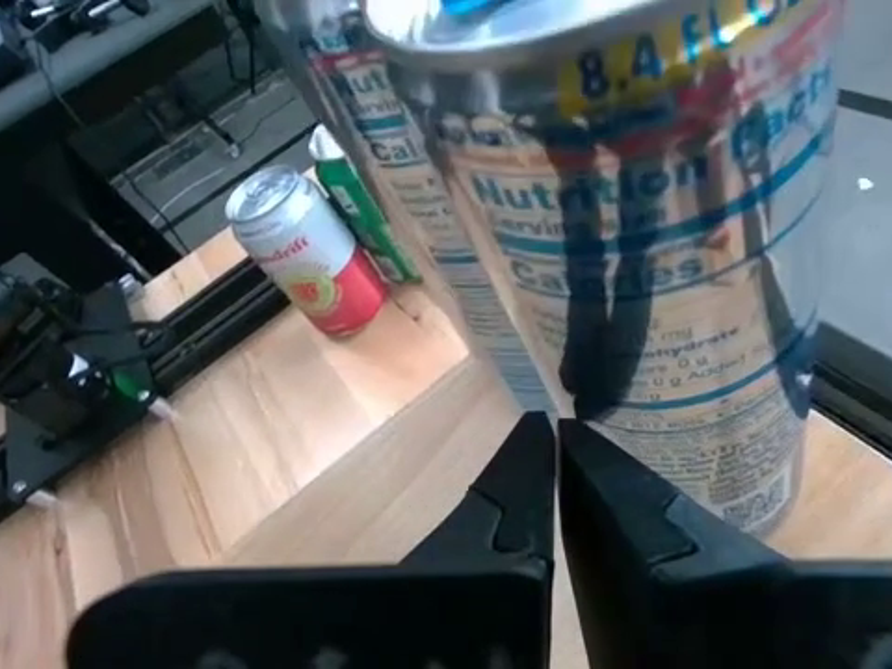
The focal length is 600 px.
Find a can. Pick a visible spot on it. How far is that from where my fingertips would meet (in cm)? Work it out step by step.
Where the fingertips would meet: at (568, 435), depth ≈ 10.9 cm
Can: at (294, 235), depth ≈ 39.8 cm
Forward = object depth - fingertip depth = 39.8 - 10.9 = 28.9 cm
Right of the fingertips ≈ -15.3 cm
Down from the fingertips ≈ -8.3 cm
Total distance = √(forward² + right² + down²) = √(28.9² + (-15.3)² + (-8.3)²) = 33.7 cm
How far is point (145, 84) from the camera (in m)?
0.742
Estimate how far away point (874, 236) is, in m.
1.417
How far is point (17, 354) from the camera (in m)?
0.423
